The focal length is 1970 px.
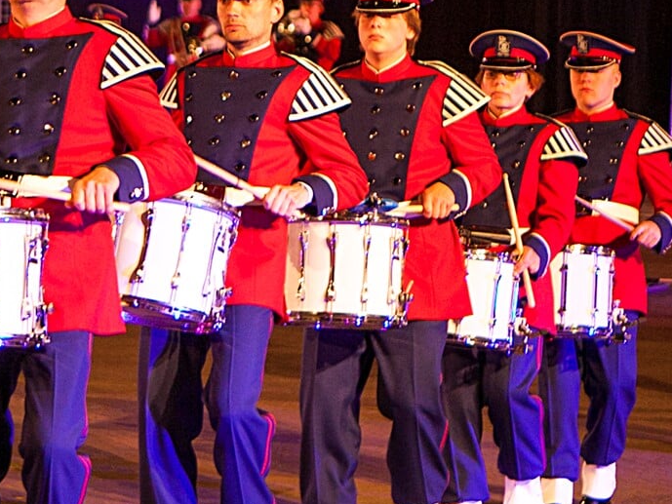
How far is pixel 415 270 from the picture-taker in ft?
23.3

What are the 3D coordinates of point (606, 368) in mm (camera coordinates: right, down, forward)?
(1155, 499, 8594)

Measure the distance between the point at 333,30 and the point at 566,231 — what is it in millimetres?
6418

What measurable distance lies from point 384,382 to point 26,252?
2.17 metres

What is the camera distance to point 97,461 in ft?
30.6

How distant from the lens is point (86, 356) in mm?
5724

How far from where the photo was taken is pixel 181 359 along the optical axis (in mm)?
6496

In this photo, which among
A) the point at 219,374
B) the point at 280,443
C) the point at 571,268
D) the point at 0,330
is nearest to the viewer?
the point at 0,330

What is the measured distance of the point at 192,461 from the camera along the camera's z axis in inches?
260

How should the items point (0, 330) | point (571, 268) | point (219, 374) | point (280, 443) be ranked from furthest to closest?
1. point (280, 443)
2. point (571, 268)
3. point (219, 374)
4. point (0, 330)

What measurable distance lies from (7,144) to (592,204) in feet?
11.5

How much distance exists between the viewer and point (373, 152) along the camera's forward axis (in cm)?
716

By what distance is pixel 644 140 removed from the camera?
8667 mm

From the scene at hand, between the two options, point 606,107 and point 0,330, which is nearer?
point 0,330

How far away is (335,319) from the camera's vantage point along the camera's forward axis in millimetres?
6703

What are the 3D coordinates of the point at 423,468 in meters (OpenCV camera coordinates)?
(0.32, 0.78, 7.23)

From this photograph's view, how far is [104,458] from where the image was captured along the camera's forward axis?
9420 millimetres

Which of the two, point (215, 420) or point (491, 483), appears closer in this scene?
point (215, 420)

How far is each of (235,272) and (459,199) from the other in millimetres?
960

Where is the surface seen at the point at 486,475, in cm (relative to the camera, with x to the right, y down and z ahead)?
(65, 97, 872)

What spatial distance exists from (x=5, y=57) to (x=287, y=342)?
8475 mm

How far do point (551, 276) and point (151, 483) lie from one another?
2.40 metres

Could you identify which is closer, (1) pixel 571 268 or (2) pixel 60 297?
(2) pixel 60 297
